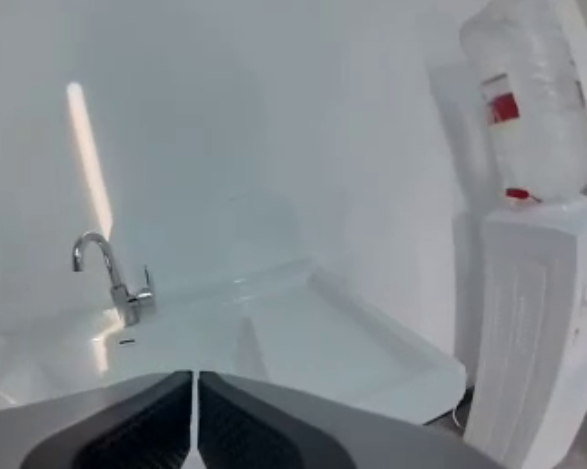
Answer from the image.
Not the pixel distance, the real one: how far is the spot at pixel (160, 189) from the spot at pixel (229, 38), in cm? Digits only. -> 47.2
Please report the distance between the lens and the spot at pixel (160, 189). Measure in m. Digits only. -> 0.661
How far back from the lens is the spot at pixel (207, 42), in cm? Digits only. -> 65.5
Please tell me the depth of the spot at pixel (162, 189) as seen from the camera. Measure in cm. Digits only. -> 66.2
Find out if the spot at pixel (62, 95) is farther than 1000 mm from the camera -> Nope.
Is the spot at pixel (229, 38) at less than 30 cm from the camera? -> Nope.
